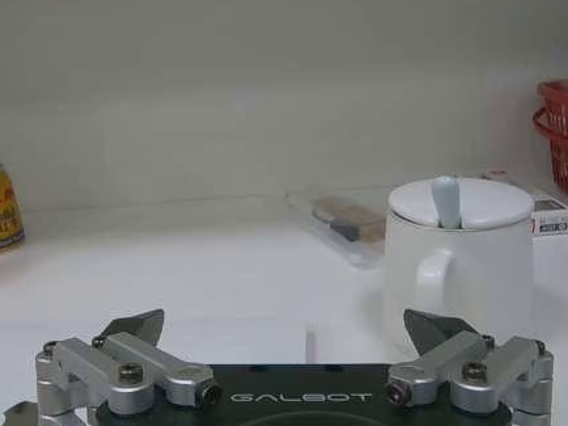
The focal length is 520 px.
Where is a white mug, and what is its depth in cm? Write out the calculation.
Location: (467, 273)
Opposite edges: (385, 281), (533, 281)
Apparent size = 533 - 385 = 148 px
Actual size ~ 8.5 cm
Depth = focal length * actual size / apparent size = 520 * 8.5 / 148 = 29.9 cm
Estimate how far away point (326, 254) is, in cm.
48.3
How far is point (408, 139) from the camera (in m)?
0.63
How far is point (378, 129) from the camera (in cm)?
62.7
